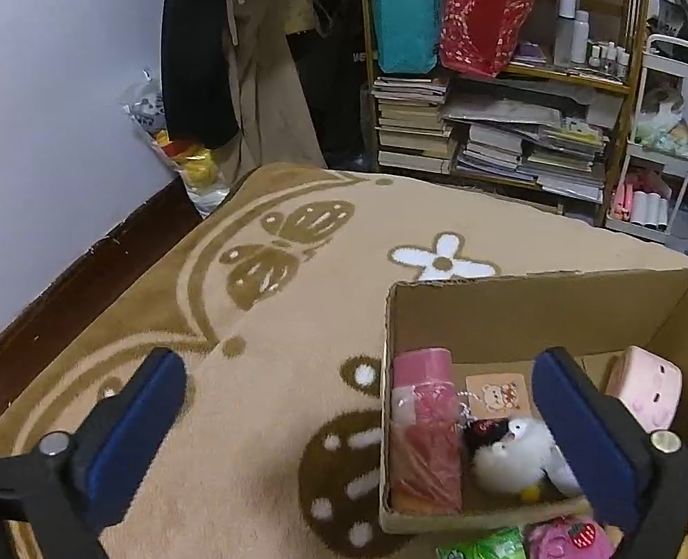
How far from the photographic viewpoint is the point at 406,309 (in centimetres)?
28.7

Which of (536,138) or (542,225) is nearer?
(542,225)

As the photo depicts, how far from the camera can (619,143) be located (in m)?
0.874

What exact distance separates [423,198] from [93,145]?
3.166 ft

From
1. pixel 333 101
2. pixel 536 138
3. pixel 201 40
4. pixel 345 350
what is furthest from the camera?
pixel 333 101

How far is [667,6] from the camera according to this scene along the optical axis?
0.662 metres

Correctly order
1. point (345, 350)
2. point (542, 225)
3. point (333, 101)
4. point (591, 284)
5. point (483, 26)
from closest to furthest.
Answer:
point (591, 284) < point (345, 350) < point (542, 225) < point (483, 26) < point (333, 101)

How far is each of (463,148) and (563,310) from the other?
951mm

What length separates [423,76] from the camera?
0.994 metres

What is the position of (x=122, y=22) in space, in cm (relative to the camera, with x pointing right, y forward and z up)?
(-63.0, 90.9, 68.9)

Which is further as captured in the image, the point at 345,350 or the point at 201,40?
the point at 201,40

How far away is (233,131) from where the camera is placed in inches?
42.83

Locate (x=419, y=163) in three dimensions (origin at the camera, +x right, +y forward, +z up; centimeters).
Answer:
(21.2, 115.4, 32.3)

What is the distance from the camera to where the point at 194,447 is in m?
0.318

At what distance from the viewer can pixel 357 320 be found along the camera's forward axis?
1.297 feet

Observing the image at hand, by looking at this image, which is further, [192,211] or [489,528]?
[192,211]

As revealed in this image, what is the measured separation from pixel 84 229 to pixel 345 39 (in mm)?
938

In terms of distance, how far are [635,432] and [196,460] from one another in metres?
0.320

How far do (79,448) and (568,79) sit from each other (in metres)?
1.085

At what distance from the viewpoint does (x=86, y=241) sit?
3.581ft

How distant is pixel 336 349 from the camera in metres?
0.374

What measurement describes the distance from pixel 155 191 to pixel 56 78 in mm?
501

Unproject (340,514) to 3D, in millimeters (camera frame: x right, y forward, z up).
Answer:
(-4, 274, -170)
